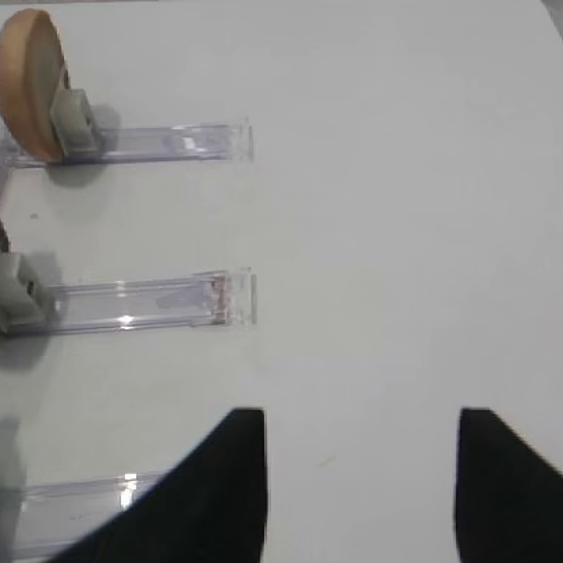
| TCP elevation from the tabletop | 209mm |
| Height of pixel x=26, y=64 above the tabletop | 83mm |
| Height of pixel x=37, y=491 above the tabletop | 0mm |
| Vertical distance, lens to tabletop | 321mm |
